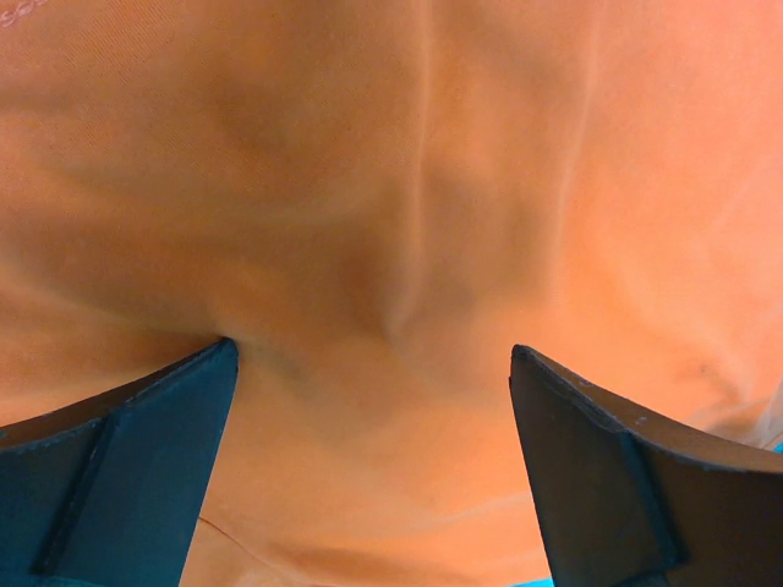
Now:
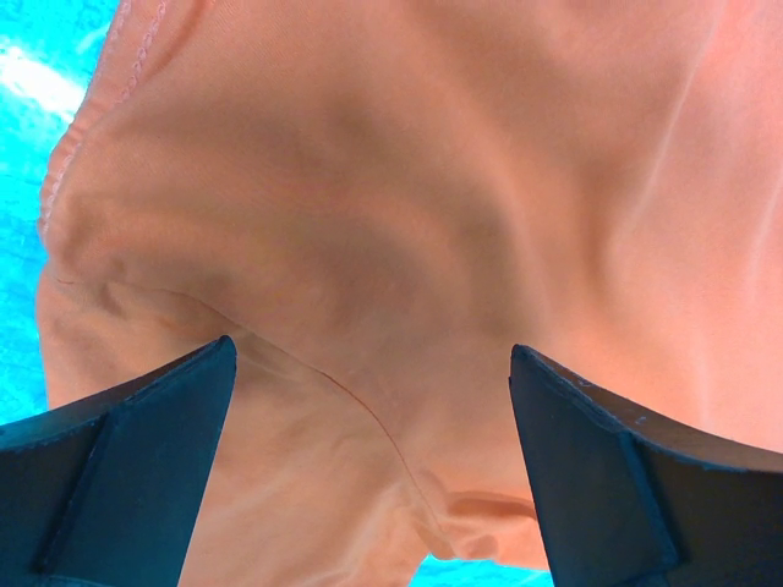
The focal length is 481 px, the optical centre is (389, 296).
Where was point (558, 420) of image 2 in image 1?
on the gripper
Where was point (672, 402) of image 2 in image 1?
hidden
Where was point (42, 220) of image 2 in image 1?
out of view
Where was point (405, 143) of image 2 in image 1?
[125, 292]
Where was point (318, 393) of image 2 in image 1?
hidden
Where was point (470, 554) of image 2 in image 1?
out of view
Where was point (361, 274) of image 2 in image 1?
hidden
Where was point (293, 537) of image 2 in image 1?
out of view
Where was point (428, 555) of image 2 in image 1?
out of view
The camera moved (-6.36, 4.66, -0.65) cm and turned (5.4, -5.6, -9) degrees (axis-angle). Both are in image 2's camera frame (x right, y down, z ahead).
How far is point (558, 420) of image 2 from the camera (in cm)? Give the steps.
Same point in image 1: it moves with the camera, so can't triangulate
Depth by eye ~ 10.6 cm
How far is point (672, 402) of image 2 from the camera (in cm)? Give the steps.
Same point in image 1: hidden, so can't triangulate
Depth by eye ~ 23.6 cm
